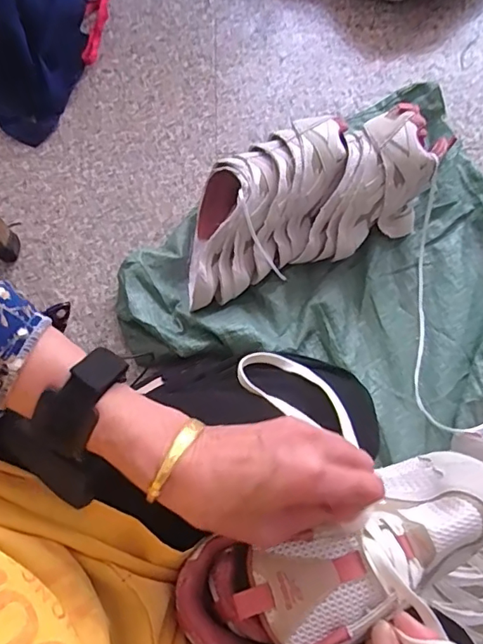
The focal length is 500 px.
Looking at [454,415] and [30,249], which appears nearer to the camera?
[454,415]

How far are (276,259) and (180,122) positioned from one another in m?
0.380

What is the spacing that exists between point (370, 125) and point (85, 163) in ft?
1.745

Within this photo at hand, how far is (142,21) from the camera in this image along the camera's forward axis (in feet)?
3.853

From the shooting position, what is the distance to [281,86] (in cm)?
106.9

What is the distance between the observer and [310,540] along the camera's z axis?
32.6cm

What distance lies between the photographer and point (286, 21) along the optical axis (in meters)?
1.140

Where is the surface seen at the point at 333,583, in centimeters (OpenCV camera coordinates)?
(5.8, 16.7, 31.2)

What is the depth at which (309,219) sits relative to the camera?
849 millimetres

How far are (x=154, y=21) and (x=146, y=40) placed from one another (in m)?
0.055

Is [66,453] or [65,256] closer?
[66,453]

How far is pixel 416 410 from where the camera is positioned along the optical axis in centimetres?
78.8

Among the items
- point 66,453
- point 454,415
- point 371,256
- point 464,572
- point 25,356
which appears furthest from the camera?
point 371,256

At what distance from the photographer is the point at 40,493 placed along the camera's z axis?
320 millimetres

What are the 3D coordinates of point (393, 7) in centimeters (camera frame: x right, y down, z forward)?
(33.4, -68.7, 117.3)

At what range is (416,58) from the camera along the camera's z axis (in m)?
1.104

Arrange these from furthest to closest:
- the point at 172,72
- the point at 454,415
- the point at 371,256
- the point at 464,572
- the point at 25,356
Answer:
the point at 172,72 > the point at 371,256 > the point at 454,415 > the point at 464,572 > the point at 25,356

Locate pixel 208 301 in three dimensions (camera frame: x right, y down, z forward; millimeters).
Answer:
(-51, -31, 790)

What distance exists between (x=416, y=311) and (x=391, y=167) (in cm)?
23.8

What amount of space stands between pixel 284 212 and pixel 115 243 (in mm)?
315

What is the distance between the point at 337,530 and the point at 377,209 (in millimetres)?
614

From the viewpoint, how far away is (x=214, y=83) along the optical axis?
1.081 meters

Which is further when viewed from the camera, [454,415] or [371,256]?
[371,256]
